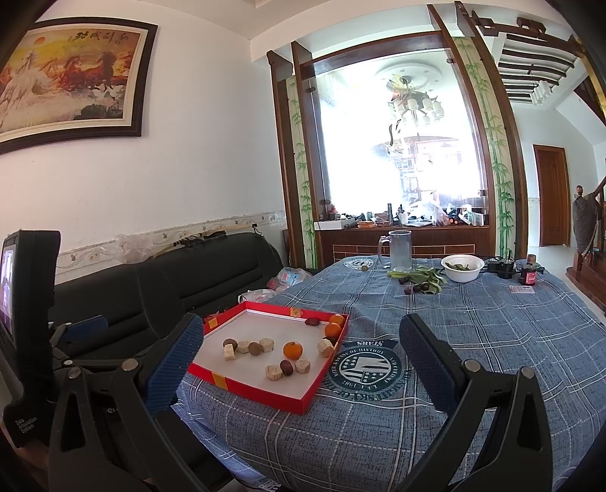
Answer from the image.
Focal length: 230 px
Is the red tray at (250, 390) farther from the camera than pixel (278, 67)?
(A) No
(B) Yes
(A) No
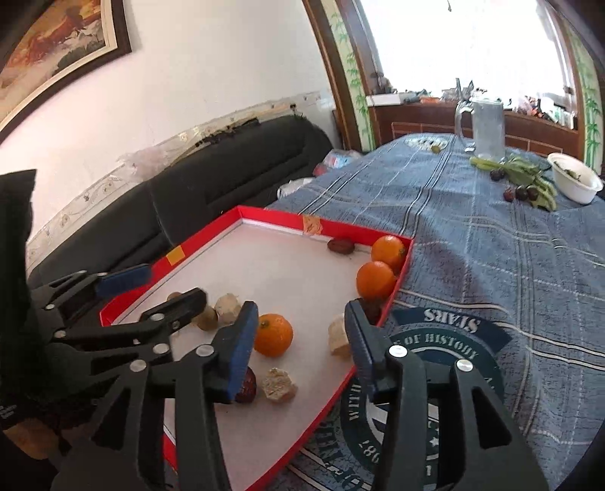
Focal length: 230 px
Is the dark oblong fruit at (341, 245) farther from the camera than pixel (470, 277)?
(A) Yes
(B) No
(A) Yes
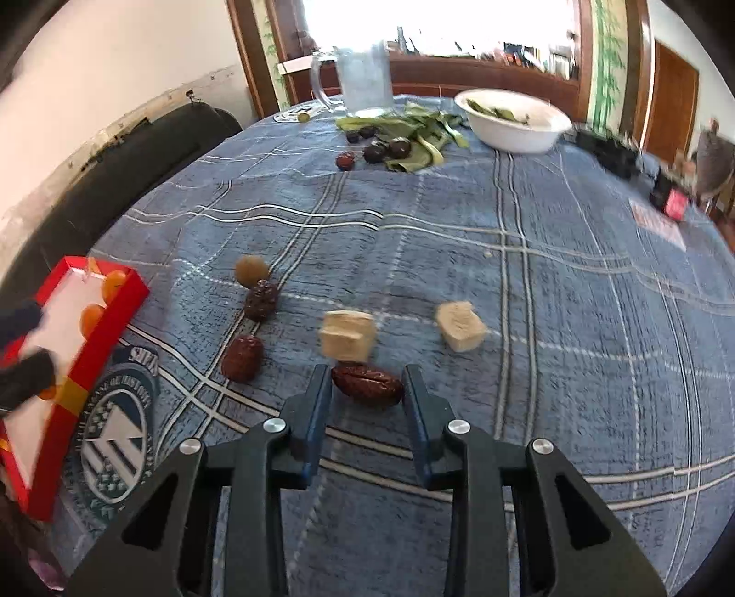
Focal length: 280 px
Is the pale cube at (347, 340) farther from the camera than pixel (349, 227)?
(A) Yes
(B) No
(B) No
